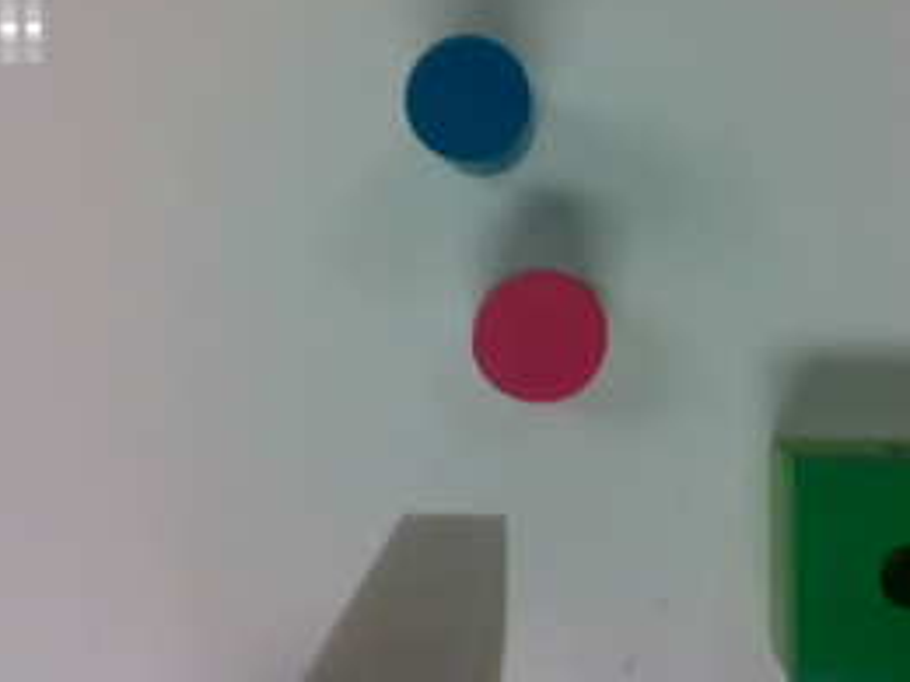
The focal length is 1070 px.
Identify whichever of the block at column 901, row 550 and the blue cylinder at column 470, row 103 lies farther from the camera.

I think the block.

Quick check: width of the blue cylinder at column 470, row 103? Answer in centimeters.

Probably around 2.8 cm.

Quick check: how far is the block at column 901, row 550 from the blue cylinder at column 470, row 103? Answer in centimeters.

I'd say 17.0 cm.

